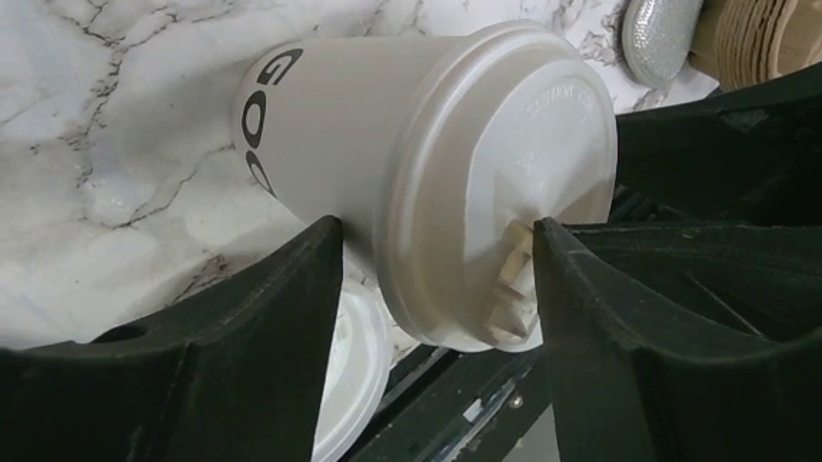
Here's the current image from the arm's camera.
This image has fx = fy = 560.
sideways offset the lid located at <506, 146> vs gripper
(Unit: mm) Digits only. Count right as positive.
17
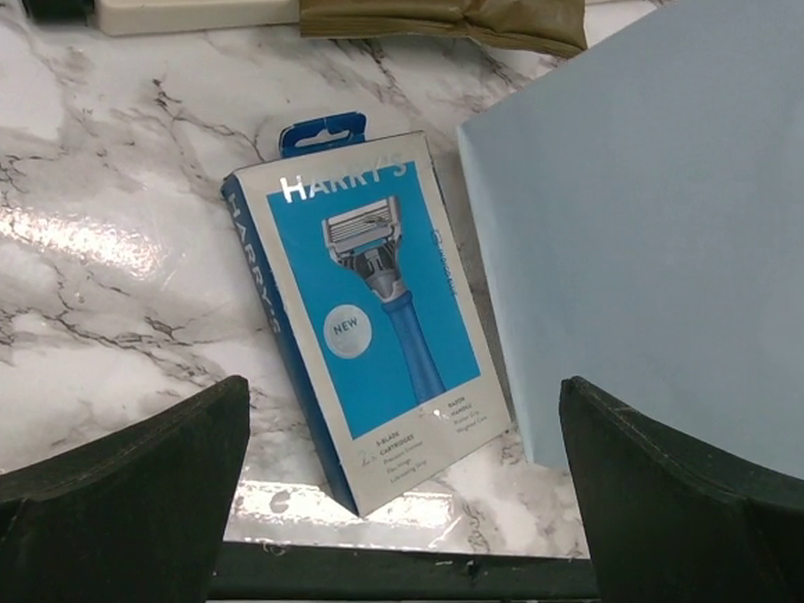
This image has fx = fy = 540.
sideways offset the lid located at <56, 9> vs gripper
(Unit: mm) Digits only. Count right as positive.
-157
